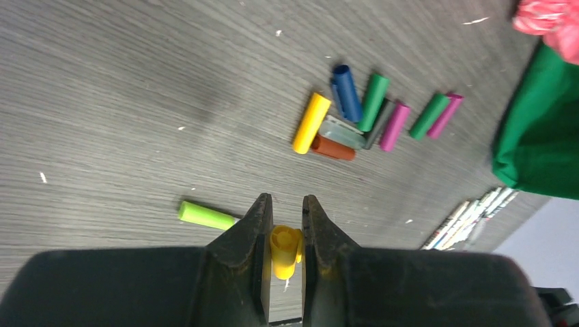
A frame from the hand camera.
1. does the camera sit more than 2 inches from pixel (x=93, y=145)
(Y/N)
Y.
2. Measure how far pixel (x=54, y=185) and pixel (x=374, y=195) are from each other. (in inches) Tell me briefly.
It's about 10.0 inches.
3. Depth-wise, which is further back, pixel (x=165, y=243) or pixel (x=280, y=22)? Tell me briefly.
It's pixel (x=165, y=243).
4. Work out which of pixel (x=323, y=75) and pixel (x=374, y=195) is closer to the camera. Tell me briefly.
The nearer one is pixel (x=323, y=75).
